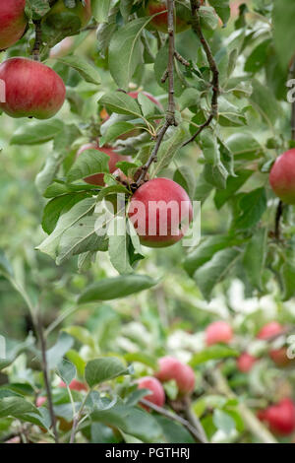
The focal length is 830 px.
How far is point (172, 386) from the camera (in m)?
1.41
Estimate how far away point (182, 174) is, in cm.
104.0
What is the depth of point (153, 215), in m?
0.88
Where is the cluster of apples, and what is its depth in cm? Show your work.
Location: (166, 375)
Opposite edges: (144, 397), (191, 368)
Apparent span = √((191 - 144)² + (397 - 368)²) = 55 px
Real span ≈ 9.5 cm
Depth = focal length · real span / apparent span = 830 · 9.5 / 55 = 143.4 cm
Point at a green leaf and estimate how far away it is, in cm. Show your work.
Location: (116, 288)
Opposite edges: (78, 298), (156, 281)
Apparent span = √((156 - 78)² + (298 - 281)²) = 80 px
Real span ≈ 8.9 cm
Depth = focal length · real span / apparent span = 830 · 8.9 / 80 = 92.3 cm
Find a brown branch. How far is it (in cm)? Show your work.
Location: (46, 376)
Opposite edges: (38, 317), (56, 442)
Apparent span = √((56 - 38)² + (442 - 317)²) = 126 px
Real span ≈ 15.8 cm
Depth = focal length · real span / apparent span = 830 · 15.8 / 126 = 104.1 cm
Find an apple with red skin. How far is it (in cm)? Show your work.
Location: (160, 212)
Opposite edges: (156, 246), (163, 178)
Apparent span = √((163 - 156)² + (246 - 178)²) = 68 px
Real span ≈ 7.3 cm
Depth = focal length · real span / apparent span = 830 · 7.3 / 68 = 89.1 cm
